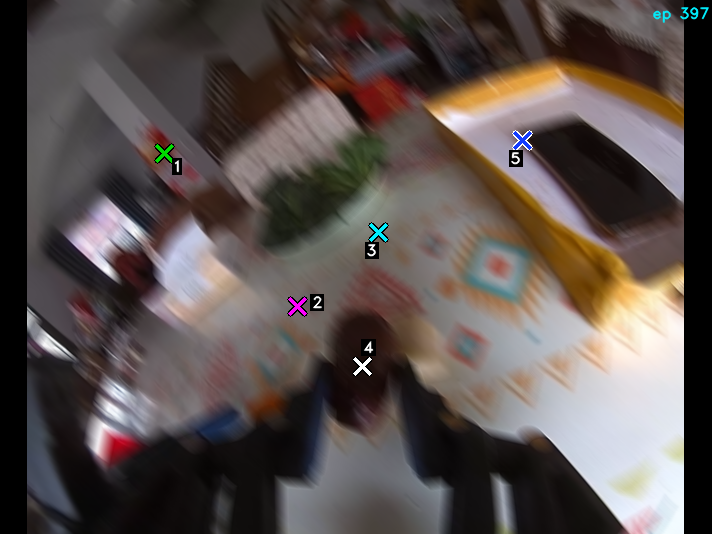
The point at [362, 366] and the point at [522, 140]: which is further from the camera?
The point at [522, 140]
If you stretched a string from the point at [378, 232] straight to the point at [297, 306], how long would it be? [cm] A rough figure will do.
10 centimetres
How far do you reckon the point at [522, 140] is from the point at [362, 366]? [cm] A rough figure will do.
25 centimetres
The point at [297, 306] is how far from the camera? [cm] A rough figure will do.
25 centimetres
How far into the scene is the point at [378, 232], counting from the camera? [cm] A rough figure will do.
26 centimetres
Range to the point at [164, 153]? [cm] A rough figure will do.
203 centimetres
